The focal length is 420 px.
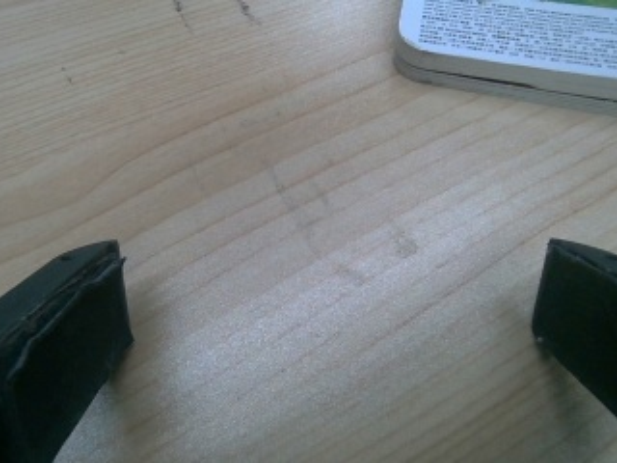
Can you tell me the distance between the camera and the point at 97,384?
73 mm

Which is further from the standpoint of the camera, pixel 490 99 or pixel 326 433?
pixel 490 99

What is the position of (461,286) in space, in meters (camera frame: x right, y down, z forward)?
(0.037, 0.013, 0.103)

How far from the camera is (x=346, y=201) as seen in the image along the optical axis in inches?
4.41

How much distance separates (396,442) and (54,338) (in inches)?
2.69

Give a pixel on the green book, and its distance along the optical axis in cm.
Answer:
[552,49], 12.4 cm

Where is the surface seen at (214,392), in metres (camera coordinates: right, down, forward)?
(-0.020, 0.035, 0.090)

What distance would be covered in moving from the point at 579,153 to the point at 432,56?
5.0 centimetres

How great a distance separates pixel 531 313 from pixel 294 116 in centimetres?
8.1

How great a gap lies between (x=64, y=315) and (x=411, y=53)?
0.11 m

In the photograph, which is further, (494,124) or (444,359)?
(494,124)

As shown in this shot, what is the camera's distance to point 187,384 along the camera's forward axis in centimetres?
9.0

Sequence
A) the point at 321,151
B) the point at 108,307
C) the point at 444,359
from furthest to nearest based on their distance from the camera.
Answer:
the point at 321,151, the point at 444,359, the point at 108,307

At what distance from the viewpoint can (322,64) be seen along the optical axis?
134mm

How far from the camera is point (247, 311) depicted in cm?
9.8

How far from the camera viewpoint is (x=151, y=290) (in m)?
0.10

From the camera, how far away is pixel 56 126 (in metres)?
0.12

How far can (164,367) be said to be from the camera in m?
0.09
